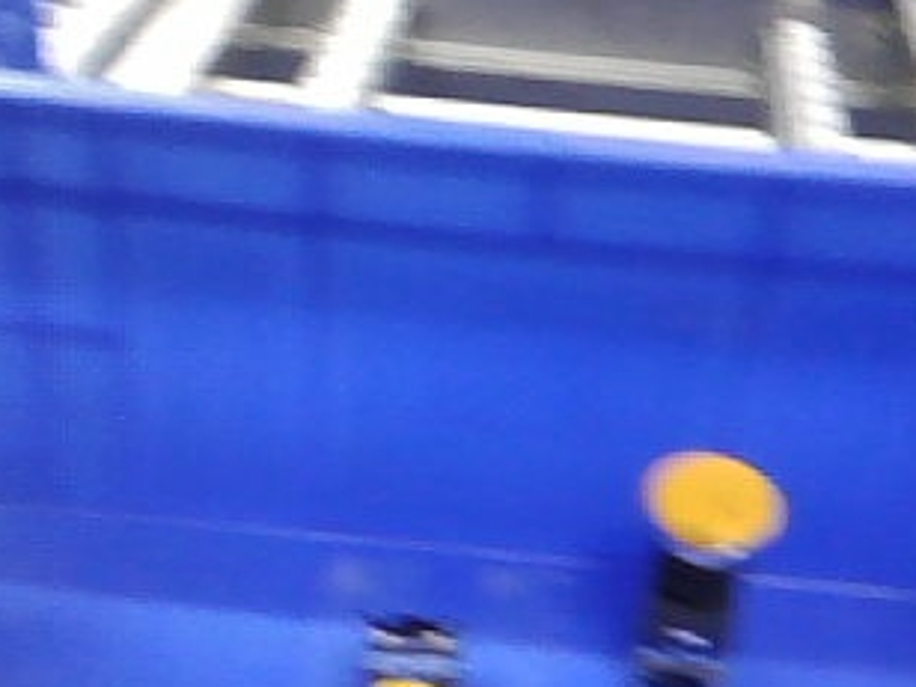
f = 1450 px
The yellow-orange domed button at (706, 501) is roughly 1.6 in across.
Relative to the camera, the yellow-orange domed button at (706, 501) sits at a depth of 16.5 in.
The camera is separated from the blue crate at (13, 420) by 19.3 in.
